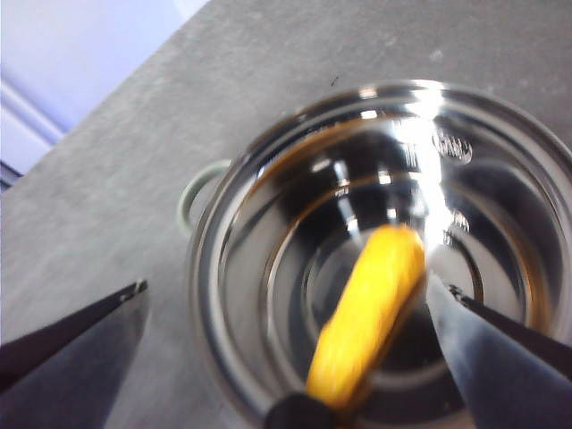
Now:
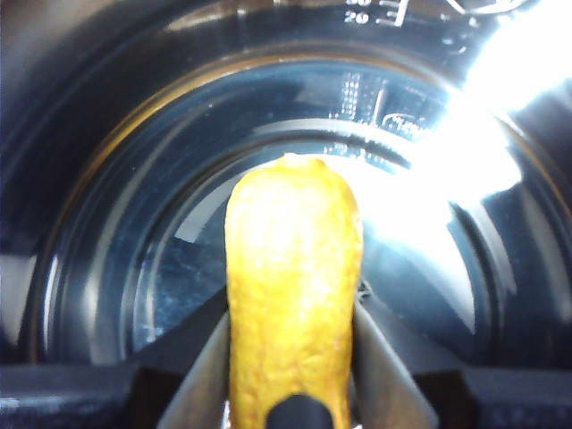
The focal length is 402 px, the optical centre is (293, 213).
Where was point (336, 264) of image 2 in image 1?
[394, 248]
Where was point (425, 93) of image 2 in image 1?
[445, 195]
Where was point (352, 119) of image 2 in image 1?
[414, 207]
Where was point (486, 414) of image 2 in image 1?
on the gripper
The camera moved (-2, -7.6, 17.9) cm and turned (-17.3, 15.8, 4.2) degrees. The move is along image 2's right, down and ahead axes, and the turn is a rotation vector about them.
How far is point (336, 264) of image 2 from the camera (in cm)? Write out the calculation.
Match in image 1: (394, 248)
Lens distortion: small
Without the rotation = (394, 248) rotated by (17.3, -15.8, -4.2) degrees = (279, 122)
Parallax in y = 122 − 264 = -142 px
Pixels from centre = 122 − 213 = -91 px
Depth = (focal length × move down − pixels from centre × move ahead) / parallax = (402 × (-7.6) − (-91) × 17.9) / (-142) = (-3055.2 − (-1628.9)) / (-142) = -1426.3 / (-142) = 10.0 cm
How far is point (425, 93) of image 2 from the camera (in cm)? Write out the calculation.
Match in image 1: (445, 195)
Lens distortion: small
Without the rotation = (445, 195) rotated by (17.3, -15.8, -4.2) degrees = (326, 65)
Parallax in x = 326 − 425 = -99 px
Pixels from centre = 326 − 293 = 33 px
Depth = (focal length × move right − pixels from centre × move ahead) / parallax = (402 × (-2) − 33 × 17.9) / (-99) = (-804 − 590.7) / (-99) = -1394.7 / (-99) = 14.1 cm
